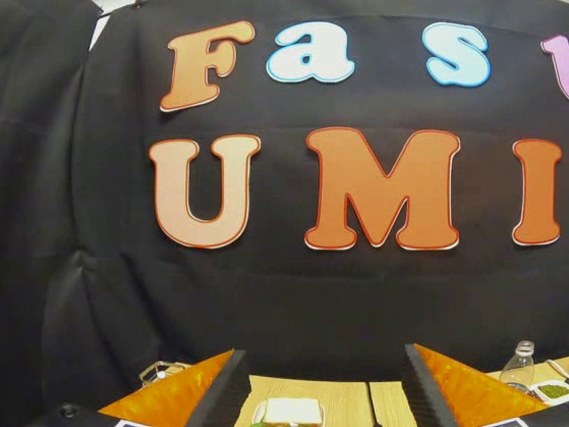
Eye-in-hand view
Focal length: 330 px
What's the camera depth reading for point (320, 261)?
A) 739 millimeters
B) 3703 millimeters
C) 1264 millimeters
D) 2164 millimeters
A

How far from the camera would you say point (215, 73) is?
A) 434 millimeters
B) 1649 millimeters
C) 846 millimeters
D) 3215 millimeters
C

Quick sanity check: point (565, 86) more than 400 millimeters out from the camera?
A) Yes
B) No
A

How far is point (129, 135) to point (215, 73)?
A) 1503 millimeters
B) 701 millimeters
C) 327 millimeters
C

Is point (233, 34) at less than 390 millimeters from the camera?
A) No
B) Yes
A

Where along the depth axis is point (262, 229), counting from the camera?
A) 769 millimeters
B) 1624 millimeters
A

